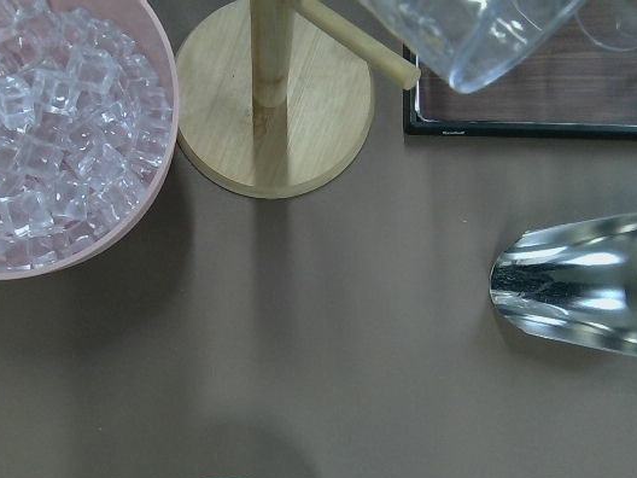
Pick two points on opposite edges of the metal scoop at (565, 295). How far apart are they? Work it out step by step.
True span ≈ 8.0 cm
Edge pixels: (565, 225), (565, 342)
Apparent span = 342 - 225 = 117 px
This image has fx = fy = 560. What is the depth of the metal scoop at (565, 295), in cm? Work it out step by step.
Depth = focal length * true span / apparent span = 560 * 8.0 / 117 = 38.3 cm
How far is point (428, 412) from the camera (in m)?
0.40
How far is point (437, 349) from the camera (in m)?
0.40
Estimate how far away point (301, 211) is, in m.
0.41
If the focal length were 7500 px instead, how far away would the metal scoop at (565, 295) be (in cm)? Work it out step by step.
Depth = focal length * true span / apparent span = 7500 * 8.0 / 117 = 512.8 cm
